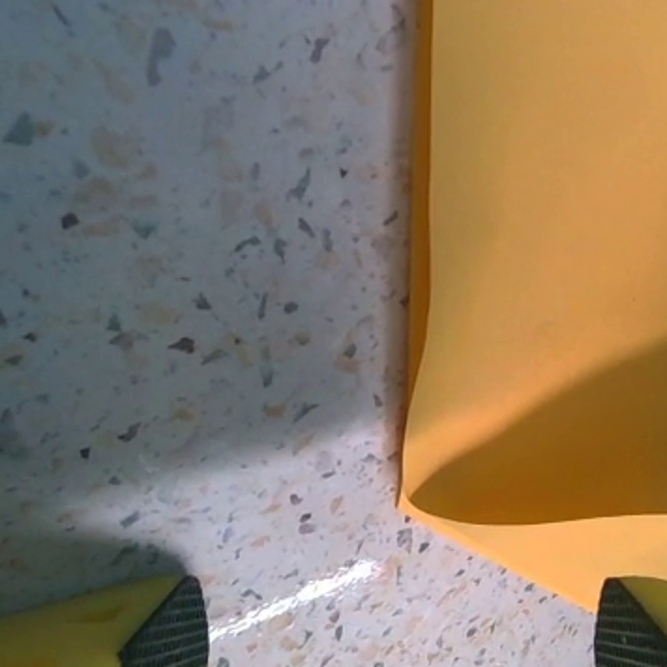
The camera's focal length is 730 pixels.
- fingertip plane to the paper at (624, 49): 4.7 cm
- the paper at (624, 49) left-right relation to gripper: right
